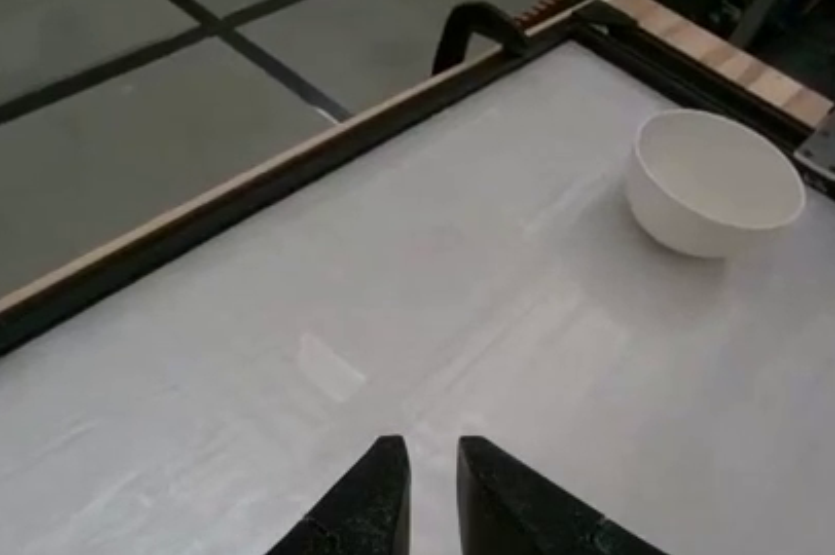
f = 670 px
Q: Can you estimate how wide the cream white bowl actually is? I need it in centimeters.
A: 15.4
